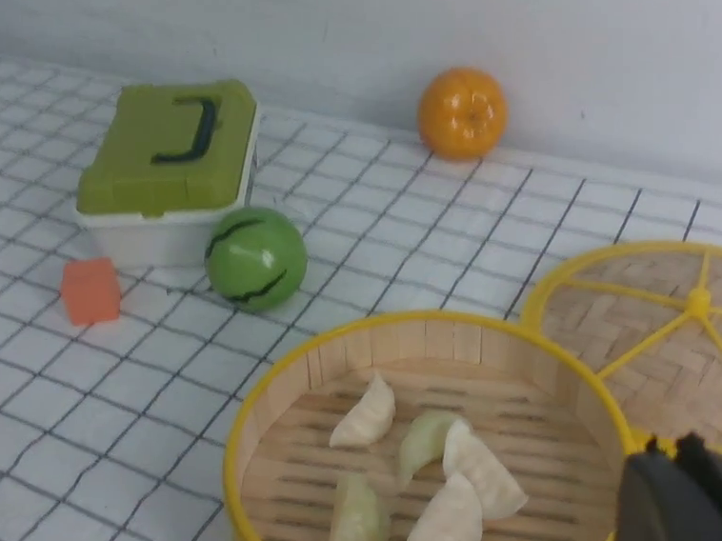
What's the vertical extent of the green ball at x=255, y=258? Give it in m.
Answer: Approx. 0.074 metres.
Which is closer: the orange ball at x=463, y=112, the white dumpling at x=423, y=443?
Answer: The white dumpling.
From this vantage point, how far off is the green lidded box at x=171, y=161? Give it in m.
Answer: Approx. 0.690 metres.
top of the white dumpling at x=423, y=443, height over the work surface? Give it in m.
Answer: Approx. 0.047 metres.
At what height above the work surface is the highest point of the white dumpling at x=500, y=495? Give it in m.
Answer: Approx. 0.058 metres.
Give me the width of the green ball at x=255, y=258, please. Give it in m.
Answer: Approx. 0.074 metres.
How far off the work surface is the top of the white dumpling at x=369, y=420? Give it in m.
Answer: Approx. 0.045 metres.
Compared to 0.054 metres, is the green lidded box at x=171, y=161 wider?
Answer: Yes.
